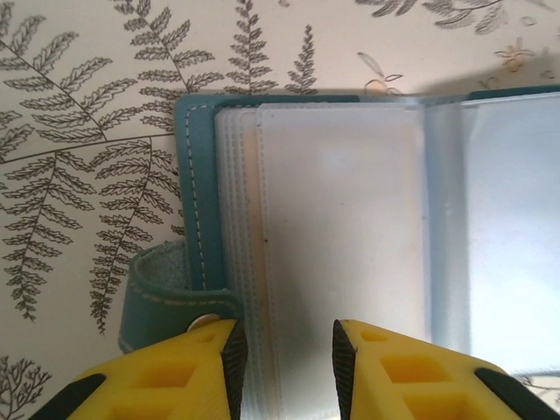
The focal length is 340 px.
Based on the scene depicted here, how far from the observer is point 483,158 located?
0.110 m

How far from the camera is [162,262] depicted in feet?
0.314

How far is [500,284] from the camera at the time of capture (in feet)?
0.386

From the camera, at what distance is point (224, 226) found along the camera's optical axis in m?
0.094

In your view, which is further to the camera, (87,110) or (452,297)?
(452,297)

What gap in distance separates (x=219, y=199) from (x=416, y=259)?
65 millimetres

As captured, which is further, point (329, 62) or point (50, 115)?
point (329, 62)

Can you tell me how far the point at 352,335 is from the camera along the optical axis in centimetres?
7.8

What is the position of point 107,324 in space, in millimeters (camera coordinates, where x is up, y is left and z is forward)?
(-33, 50, 97)

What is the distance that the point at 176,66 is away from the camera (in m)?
0.097

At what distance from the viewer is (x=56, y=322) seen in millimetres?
93

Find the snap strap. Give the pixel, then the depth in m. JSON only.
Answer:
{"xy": [162, 293], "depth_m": 0.082}

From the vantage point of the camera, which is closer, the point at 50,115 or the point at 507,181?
the point at 50,115

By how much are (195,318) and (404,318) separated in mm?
67

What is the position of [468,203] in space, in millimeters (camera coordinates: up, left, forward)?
(2, -61, 111)

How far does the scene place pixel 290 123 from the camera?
93 millimetres

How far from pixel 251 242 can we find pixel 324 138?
0.117ft

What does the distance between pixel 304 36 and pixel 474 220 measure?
0.082m
